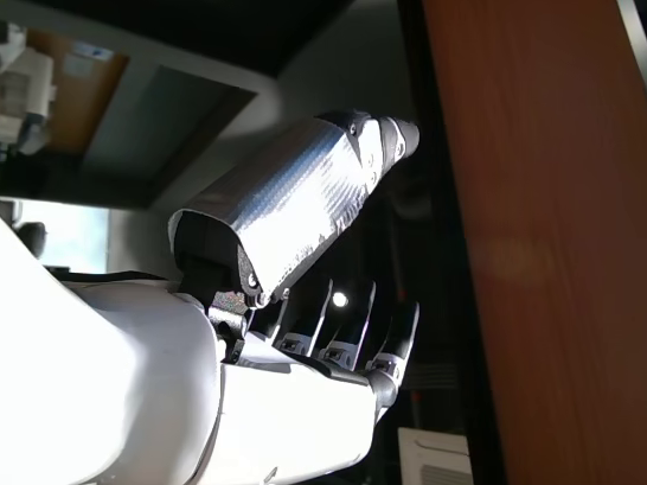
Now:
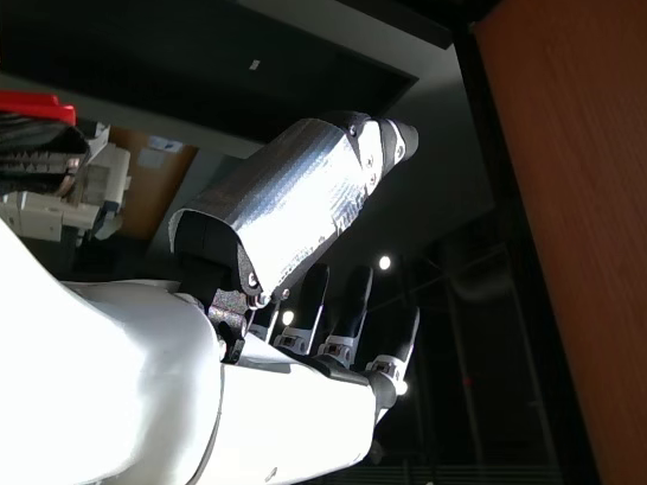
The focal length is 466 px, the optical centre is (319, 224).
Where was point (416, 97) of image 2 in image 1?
[360, 10]
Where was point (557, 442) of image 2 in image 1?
[457, 352]
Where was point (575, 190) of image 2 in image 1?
[492, 123]
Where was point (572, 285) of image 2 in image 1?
[483, 213]
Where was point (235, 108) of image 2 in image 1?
[168, 14]
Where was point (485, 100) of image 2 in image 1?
[418, 25]
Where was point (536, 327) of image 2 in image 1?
[447, 252]
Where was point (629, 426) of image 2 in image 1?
[516, 336]
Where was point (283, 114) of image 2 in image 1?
[222, 23]
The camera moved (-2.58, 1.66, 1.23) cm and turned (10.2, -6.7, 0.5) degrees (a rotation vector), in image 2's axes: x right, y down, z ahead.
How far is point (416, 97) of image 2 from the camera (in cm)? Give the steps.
In image 1: (360, 10)
Lens distortion: small
Without the rotation = (360, 10) rotated by (-10.2, 6.7, -0.5) degrees = (410, 101)
Disparity in x = 410 - 416 = -6 px, too small to triangulate
Depth by eye ≈ 271.6 cm
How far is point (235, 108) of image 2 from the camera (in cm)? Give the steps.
In image 1: (168, 14)
Lens distortion: small
Without the rotation = (168, 14) rotated by (-10.2, 6.7, -0.5) degrees = (232, 113)
Disparity in y = 113 - 108 = 5 px, too small to triangulate
Depth by eye ≈ 289.1 cm
